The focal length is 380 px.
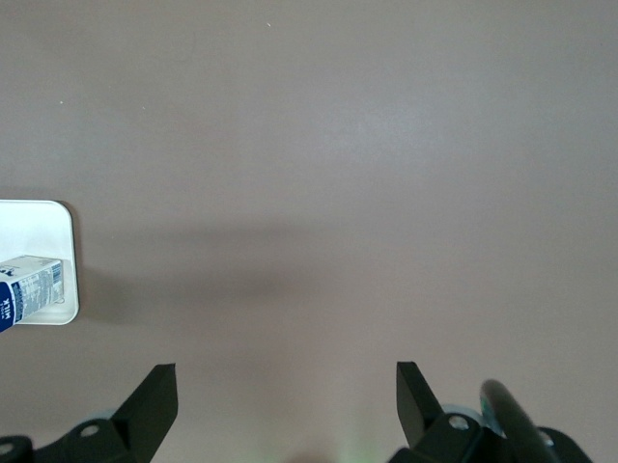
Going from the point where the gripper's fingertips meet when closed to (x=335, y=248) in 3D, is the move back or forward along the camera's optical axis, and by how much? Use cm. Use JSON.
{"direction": "forward", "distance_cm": 46.4}

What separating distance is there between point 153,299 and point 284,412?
1.025ft

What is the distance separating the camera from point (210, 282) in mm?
644

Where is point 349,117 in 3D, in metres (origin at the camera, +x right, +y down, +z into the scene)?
(0.060, -0.184, 0.593)

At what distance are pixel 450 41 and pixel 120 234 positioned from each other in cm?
62.0

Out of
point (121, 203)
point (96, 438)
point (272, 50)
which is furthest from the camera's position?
point (121, 203)

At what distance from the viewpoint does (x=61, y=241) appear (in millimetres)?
633

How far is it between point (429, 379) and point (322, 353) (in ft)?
0.646

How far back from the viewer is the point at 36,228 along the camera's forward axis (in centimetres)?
63.1

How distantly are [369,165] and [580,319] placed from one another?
45.3 centimetres

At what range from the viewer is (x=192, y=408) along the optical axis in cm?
68.4

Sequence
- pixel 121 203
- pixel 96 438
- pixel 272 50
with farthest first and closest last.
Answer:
pixel 121 203 → pixel 272 50 → pixel 96 438

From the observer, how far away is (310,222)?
62.2cm

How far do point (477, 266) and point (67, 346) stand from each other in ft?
2.425

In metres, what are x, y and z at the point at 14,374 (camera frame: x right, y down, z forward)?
(-0.546, 0.261, 0.682)

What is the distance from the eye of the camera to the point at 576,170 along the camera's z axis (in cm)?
59.6

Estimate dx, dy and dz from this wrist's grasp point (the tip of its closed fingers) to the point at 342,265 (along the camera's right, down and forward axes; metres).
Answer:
(0.063, -0.004, 0.469)

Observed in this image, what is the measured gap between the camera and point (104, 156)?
614 mm

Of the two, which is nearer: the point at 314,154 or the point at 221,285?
the point at 314,154

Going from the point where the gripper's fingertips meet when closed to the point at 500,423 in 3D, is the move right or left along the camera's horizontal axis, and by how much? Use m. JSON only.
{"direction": "right", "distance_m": 0.074}

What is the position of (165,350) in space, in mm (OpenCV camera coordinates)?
(-261, 211, 667)

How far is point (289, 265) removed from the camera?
0.635 metres

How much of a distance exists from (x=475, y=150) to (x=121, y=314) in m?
0.664

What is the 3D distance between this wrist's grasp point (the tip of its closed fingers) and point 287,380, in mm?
547

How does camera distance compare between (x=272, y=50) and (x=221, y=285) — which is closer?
(x=272, y=50)

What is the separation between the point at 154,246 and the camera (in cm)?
63.7
